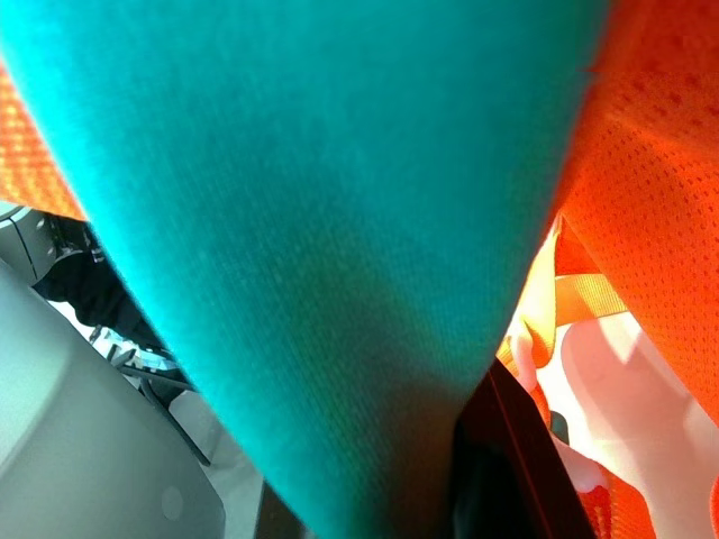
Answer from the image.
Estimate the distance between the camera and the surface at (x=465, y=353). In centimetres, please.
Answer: 6.1 cm
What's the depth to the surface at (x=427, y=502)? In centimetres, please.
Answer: 6.1 cm
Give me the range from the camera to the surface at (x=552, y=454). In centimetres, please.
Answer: 6.4 cm
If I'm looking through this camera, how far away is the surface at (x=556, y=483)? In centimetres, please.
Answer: 6.0 cm
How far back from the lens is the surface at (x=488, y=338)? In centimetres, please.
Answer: 6.2 cm
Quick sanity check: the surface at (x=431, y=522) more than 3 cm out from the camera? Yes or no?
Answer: yes
